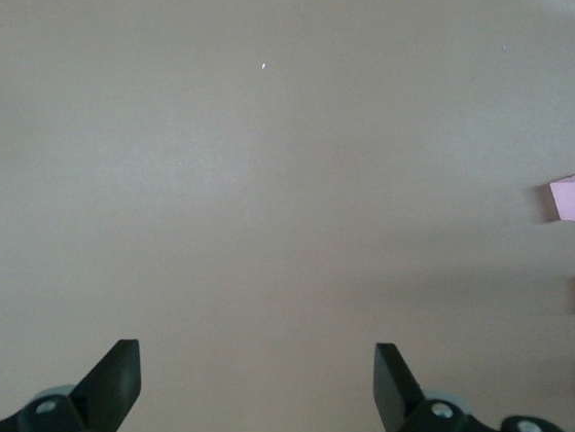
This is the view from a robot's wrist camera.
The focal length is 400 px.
The surface at column 310, row 388 lies at roughly 672 mm from the camera.
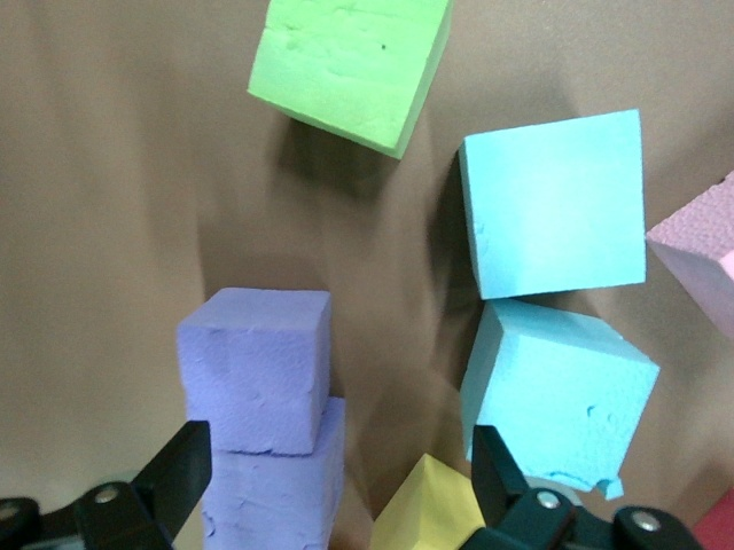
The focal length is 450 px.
The surface at column 452, row 494 lies at roughly 233 mm from the camera.
